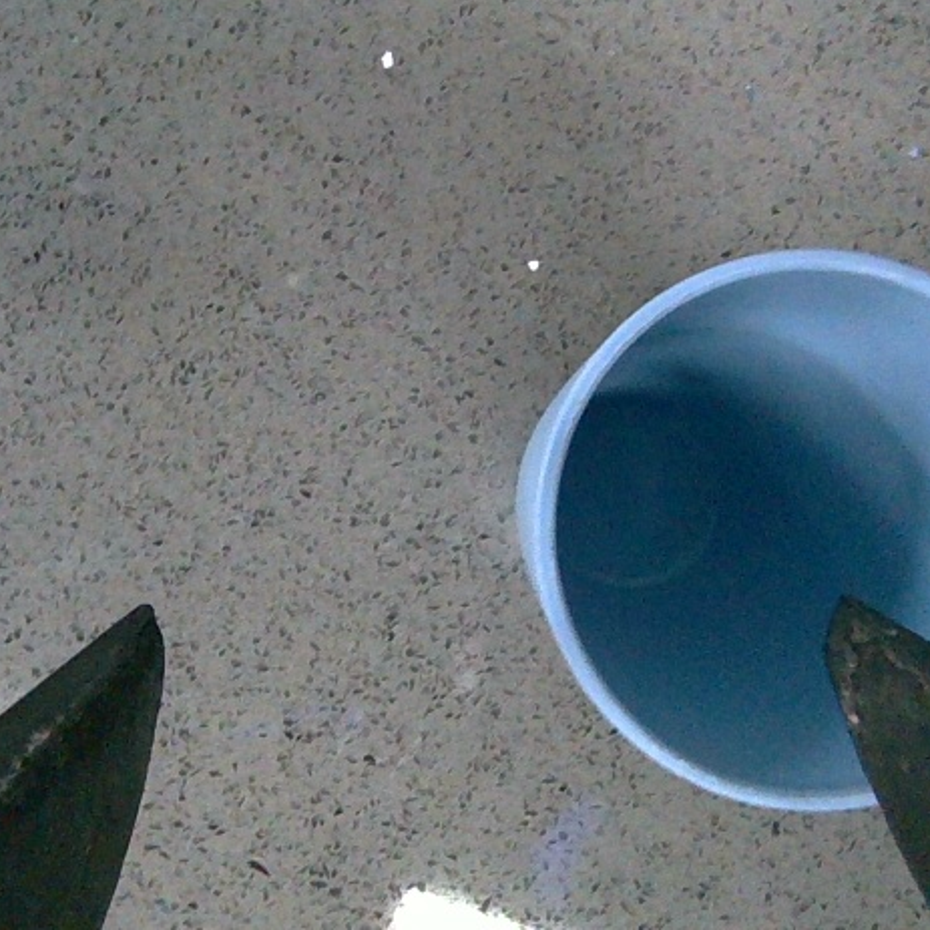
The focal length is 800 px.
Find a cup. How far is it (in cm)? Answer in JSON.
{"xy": [659, 503], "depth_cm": 21.4}
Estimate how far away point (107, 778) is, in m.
0.084
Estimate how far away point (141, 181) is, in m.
0.216
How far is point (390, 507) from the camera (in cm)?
21.3
